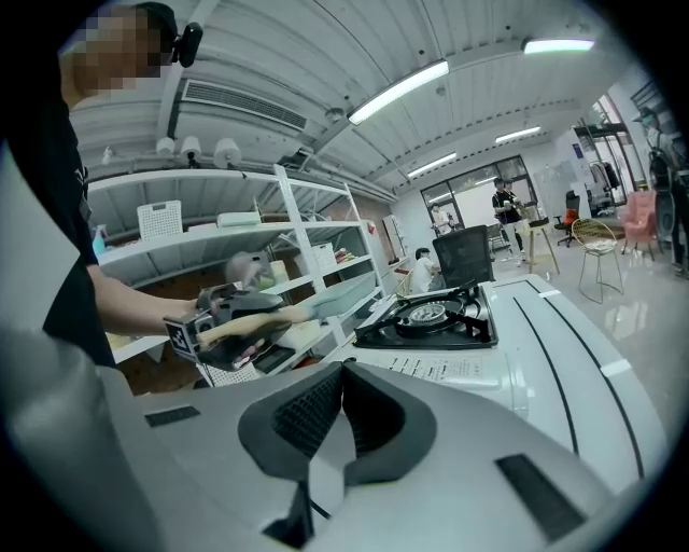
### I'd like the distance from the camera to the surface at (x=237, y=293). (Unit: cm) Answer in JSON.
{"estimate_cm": 23.4}

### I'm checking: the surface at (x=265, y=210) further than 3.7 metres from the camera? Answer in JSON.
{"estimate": false}

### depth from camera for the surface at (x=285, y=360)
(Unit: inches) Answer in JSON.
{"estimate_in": 34.0}

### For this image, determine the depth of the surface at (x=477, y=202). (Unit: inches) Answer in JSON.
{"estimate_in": 151.6}

